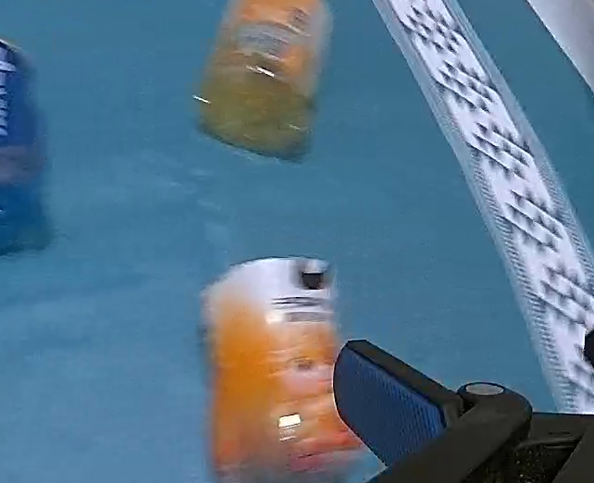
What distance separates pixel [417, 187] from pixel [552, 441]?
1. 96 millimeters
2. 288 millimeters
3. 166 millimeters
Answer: 2
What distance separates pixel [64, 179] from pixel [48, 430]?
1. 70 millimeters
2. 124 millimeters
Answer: 2
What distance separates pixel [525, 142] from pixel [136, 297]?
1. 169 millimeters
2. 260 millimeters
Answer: 2
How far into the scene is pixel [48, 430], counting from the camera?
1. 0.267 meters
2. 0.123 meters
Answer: 1
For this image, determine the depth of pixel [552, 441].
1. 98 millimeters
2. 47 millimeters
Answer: 1
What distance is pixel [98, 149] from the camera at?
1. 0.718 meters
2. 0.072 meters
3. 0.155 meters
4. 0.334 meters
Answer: 4
